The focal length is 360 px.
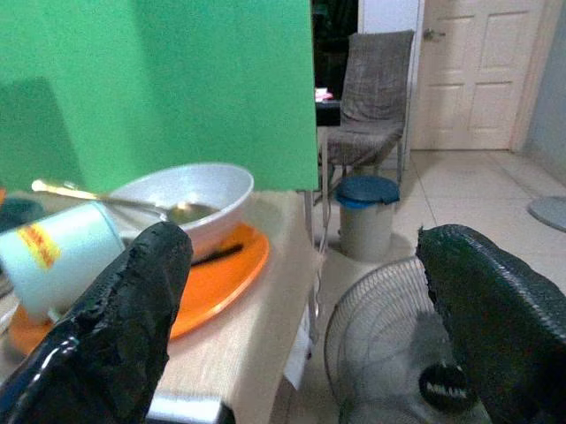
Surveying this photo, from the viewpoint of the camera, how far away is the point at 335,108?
2.653 feet

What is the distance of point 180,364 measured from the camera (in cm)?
24.9

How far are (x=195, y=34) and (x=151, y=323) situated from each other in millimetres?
444

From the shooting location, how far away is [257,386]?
269 mm

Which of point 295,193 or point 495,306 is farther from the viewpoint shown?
point 295,193

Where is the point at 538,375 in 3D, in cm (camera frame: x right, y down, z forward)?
(4.3, 2.8, 6.0)

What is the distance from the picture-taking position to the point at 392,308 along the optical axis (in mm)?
674

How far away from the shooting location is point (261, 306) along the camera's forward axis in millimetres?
297

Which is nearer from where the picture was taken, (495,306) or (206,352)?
(495,306)

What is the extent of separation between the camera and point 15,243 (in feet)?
0.824

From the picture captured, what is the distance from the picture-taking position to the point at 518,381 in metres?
0.064

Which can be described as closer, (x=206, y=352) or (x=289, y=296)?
(x=206, y=352)

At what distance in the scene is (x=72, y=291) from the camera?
0.872 ft

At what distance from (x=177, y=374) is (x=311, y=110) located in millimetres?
336

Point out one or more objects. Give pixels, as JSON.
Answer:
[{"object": "chair", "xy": [371, 87]}]

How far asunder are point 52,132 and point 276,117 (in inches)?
13.69

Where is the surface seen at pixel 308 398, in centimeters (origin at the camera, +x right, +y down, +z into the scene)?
(6.4, 47.9, 90.8)
